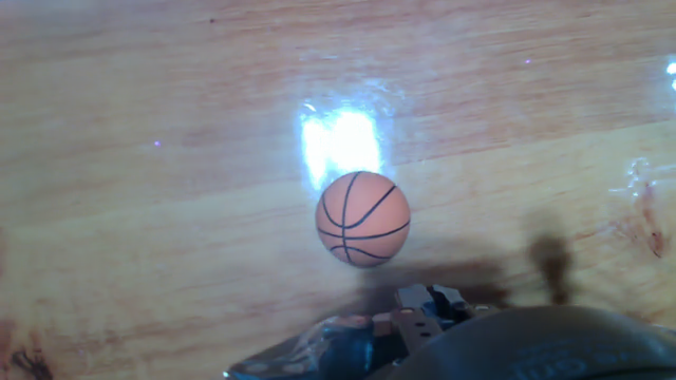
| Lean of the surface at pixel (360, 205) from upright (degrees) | 74 |
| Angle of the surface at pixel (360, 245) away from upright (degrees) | 59 |
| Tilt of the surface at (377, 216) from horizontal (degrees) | 16 |
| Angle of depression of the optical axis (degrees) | 87 |
